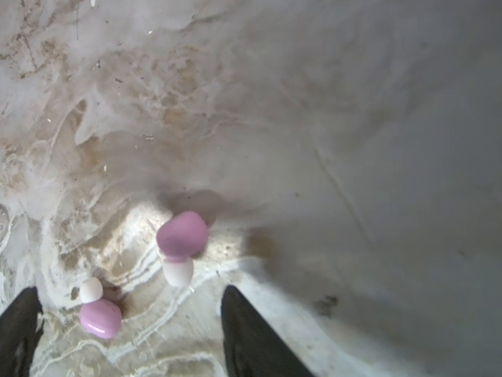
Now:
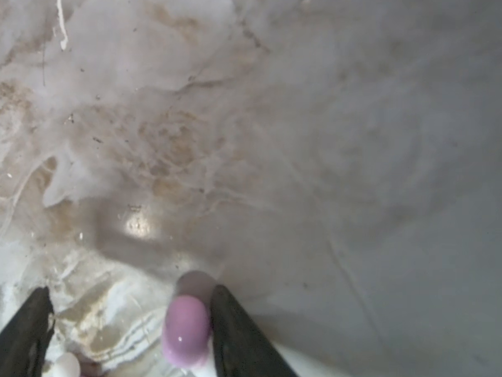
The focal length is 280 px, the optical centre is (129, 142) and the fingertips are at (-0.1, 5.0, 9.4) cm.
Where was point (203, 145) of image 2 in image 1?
[205, 74]
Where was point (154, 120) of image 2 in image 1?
[164, 56]
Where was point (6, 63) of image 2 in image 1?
[49, 24]
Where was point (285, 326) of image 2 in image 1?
[280, 235]
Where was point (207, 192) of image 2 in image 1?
[209, 116]
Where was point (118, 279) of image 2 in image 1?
[134, 205]
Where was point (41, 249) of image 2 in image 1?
[72, 184]
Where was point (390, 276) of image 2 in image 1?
[374, 178]
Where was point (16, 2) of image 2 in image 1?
out of view
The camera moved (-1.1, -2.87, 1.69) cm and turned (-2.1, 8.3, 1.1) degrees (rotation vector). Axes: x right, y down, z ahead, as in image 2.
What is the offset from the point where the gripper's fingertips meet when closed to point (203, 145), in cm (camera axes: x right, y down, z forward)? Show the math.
In image 1: (205, 74)
Lens distortion: small
With the camera's turn undone = (205, 74) rotated by (2.1, -8.3, -1.1) degrees = (162, 64)
Shift in y = 64 - 145 = -81 px
Pixels from centre = 64 - 142 = -78 px
Depth = (focal length * move down - pixels from centre * move ahead) / shift = (280 * (-2.87) - (-78) * 1.69) / (-81) = (-803.6 - (-131.82)) / (-81) = -671.78 / (-81) = 8.3 cm
Right of the camera = (x - centre x) * depth / focal length = (203 - 129) * 8.3 / 280 = 2.2 cm
Down from the camera = (y - centre y) * depth / focal length = (145 - 142) * 8.3 / 280 = 0.1 cm
Offset = (right, down, depth) - fingertips = (2.2, 0.1, 8.3) - (-0.1, 5.0, 9.4) = (2.3, -4.9, -1.1) cm
Between the fingers? no
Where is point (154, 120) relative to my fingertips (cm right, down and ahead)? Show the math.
In image 1: (164, 56)
Lens distortion: small
With the camera's turn undone = (164, 56) rotated by (2.1, -8.3, -1.1) degrees = (122, 45)
Shift in y = 45 - 120 = -75 px
Pixels from centre = 45 - 142 = -97 px
Depth = (focal length * move down - pixels from centre * move ahead) / shift = (280 * (-2.87) - (-97) * 1.69) / (-75) = (-803.6 - (-163.93)) / (-75) = -639.67 / (-75) = 8.5 cm
Right of the camera = (x - centre x) * depth / focal length = (154 - 129) * 8.5 / 280 = 0.8 cm
Down from the camera = (y - centre y) * depth / focal length = (120 - 142) * 8.5 / 280 = -0.7 cm
Offset = (right, down, depth) - fingertips = (0.8, -0.7, 8.5) - (-0.1, 5.0, 9.4) = (0.9, -5.7, -0.9) cm
Between the fingers? no
